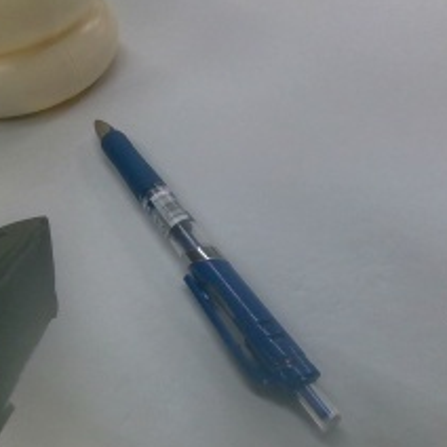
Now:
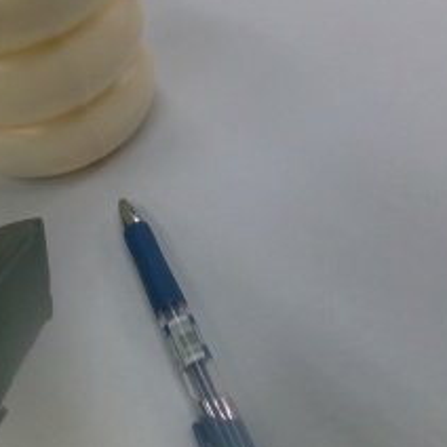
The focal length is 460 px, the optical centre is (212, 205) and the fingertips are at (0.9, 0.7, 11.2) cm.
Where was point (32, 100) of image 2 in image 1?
[6, 23]
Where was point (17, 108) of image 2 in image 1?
out of view
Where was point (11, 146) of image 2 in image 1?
out of view
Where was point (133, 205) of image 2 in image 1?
[109, 123]
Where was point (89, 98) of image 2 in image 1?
[61, 26]
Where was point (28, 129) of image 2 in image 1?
[1, 60]
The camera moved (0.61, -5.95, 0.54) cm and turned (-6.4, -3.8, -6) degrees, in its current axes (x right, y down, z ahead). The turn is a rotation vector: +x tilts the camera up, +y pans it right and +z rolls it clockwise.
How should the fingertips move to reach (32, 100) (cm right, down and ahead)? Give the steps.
Match in image 1: (6, 23)
Lens distortion: small
With the camera's turn undone = (6, 23) rotated by (6.4, 3.8, 6) degrees = (55, -54)
Disparity in y = -54 − 100 = -154 px
Pixels from centre = -54 − 205 = -259 px
Depth = (focal length × move down − pixels from centre × move ahead) / disparity = (460 × (-5.95) − (-259) × 0.54) / (-154) = (-2737 − (-139.86)) / (-154) = -2597.14 / (-154) = 16.9 cm
Right of the camera = (x − centre x) × depth / focal length = (32 − 212) × 16.9 / 460 = -6.6 cm
Down from the camera = (y − centre y) × depth / focal length = (100 − 205) × 16.9 / 460 = -3.9 cm
From the fingertips = (right, down, depth) − fingertips = (-6.6, -3.9, 16.9) − (0.9, 0.7, 11.2) = (-7.5, -4.6, 5.7) cm
Between the fingers? no
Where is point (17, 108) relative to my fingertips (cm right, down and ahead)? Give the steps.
Match in image 1: out of view, so can't triangulate
Estimated depth ≈ 16.9 cm
Right of the camera = (x − centre x) × depth / focal length = (17 − 212) × 16.9 / 460 = -7.2 cm
Down from the camera = (y − centre y) × depth / focal length = (108 − 205) × 16.9 / 460 = -3.6 cm
From the fingertips = (right, down, depth) − fingertips = (-7.2, -3.6, 16.9) − (0.9, 0.7, 11.2) = (-8.1, -4.3, 5.7) cm
Between the fingers? no
